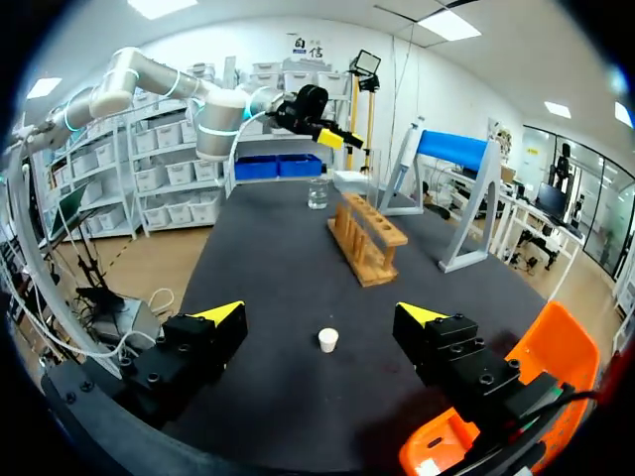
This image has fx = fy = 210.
how far away is the spot at (205, 132) from the camera in this shot
I need it in mm.
372 millimetres
How much farther than the spot at (242, 261) is the spot at (364, 134) from the camera, in mm?
2051 millimetres
Any idea how far the spot at (306, 163) is from the spot at (242, 261), in mm?
1697 millimetres
For this photo, is the spot at (306, 163) or the spot at (398, 103) closer to the camera?
the spot at (306, 163)
camera to the spot at (381, 390) distance pls
I need it in mm.
175 millimetres
depth of the spot at (286, 93)
I need it in mm.
398 millimetres
Work out how far the spot at (398, 103) is from the spot at (364, 134). I need it in mm.
737 millimetres
